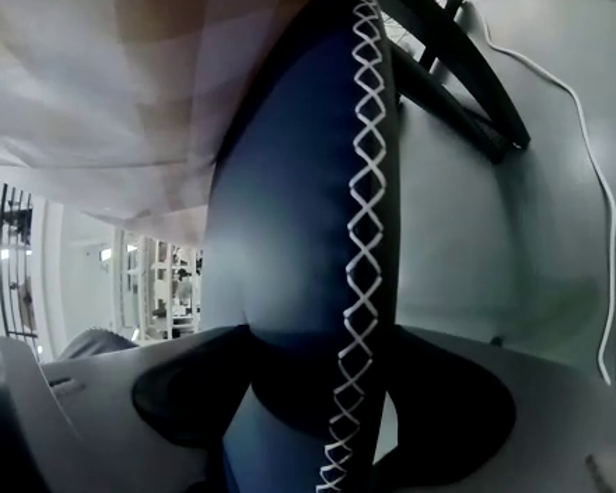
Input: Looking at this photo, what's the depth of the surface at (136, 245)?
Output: Depth: 2.778 m.
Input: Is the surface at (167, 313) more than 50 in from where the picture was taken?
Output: Yes
